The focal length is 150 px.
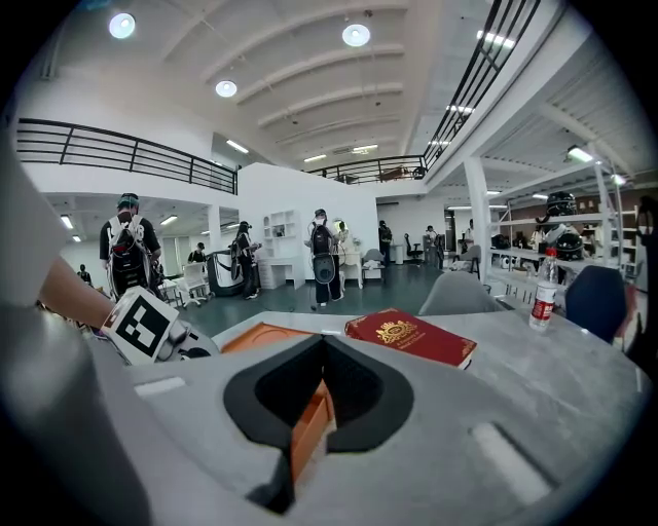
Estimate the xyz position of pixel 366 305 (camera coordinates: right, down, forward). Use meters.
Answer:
(0.625, 0.730, 2.338)

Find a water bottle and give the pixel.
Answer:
(542, 297)

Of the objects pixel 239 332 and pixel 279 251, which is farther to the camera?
pixel 279 251

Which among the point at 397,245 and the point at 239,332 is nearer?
the point at 239,332

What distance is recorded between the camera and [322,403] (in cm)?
17.0

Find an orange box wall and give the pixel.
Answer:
[309, 433]

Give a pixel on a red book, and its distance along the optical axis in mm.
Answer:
[411, 336], 304 mm

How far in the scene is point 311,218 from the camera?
3.737m

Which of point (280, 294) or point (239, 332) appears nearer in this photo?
point (239, 332)

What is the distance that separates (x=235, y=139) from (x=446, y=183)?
7085mm

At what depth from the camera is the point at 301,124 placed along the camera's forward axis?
5327mm

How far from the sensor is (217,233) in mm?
3777

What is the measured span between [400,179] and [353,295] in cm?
439.2

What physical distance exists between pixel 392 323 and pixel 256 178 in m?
4.922

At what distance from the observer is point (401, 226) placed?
5436mm

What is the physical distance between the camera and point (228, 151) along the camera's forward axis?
5279 millimetres

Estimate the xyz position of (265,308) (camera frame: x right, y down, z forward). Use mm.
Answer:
(-1035, 845, 2477)

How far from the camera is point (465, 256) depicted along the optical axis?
6.974 feet

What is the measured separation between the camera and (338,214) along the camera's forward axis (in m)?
3.566

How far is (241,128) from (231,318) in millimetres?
6576
